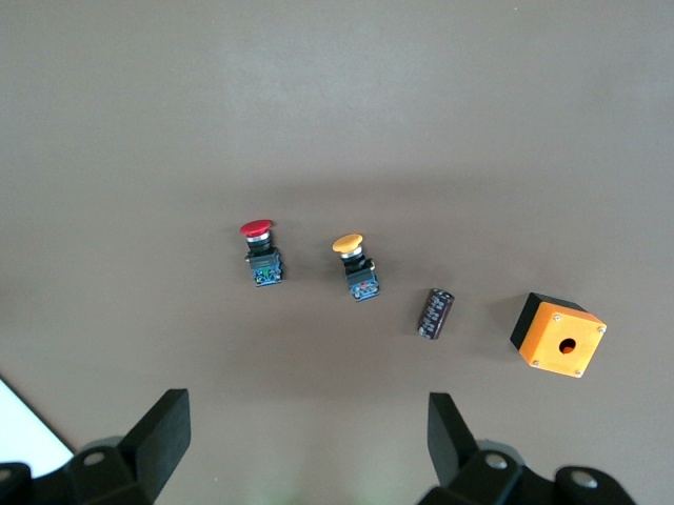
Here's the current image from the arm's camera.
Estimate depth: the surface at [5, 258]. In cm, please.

Roughly 52.9cm.

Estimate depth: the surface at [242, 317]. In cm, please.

Roughly 55.4cm.

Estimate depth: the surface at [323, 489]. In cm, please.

Roughly 64.6cm.

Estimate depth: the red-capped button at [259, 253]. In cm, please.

Roughly 50.3cm.

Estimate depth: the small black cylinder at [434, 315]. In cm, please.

Roughly 52.5cm.

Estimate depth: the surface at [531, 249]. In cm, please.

Roughly 52.3cm.

